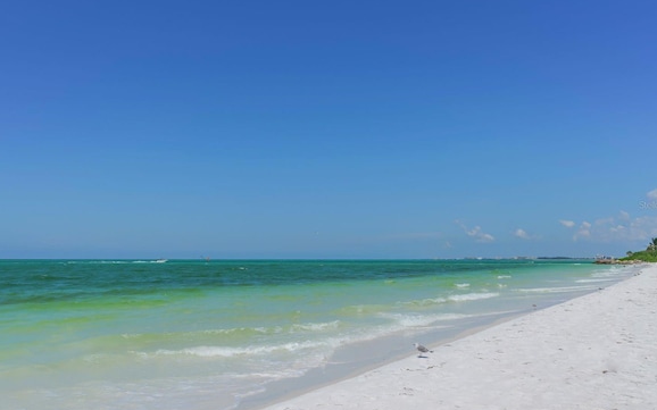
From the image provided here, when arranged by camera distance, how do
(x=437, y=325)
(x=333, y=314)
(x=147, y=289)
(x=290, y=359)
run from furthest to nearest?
(x=147, y=289) → (x=333, y=314) → (x=437, y=325) → (x=290, y=359)

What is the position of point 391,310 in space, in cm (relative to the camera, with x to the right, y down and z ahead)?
(253, 425, 1861)

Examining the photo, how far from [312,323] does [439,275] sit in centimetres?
4490

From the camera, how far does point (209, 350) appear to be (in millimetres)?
10826

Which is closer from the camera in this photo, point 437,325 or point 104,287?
point 437,325

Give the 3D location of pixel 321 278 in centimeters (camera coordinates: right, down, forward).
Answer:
(-75, 755, 4703)

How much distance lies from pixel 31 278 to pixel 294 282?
23675 mm

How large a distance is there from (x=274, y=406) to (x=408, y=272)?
6568 centimetres

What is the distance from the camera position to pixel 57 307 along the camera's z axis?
64.7 feet

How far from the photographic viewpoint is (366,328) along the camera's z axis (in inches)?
555

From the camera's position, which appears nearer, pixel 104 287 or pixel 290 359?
pixel 290 359

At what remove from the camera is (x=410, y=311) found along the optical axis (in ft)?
60.4

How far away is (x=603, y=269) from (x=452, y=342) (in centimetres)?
8010

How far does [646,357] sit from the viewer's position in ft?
27.0

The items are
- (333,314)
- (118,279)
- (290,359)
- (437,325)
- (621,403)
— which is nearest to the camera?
(621,403)

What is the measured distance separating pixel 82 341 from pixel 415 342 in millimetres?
8621

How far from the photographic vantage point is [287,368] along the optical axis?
9291 mm

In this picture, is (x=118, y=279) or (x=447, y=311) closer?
(x=447, y=311)

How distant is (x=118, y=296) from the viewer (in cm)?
2510

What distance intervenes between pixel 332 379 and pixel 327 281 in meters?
34.6

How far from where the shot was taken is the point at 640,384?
6589 mm

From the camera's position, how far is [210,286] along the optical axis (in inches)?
1344

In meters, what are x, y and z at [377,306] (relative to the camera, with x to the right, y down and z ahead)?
(2.14, 4.38, 20.02)
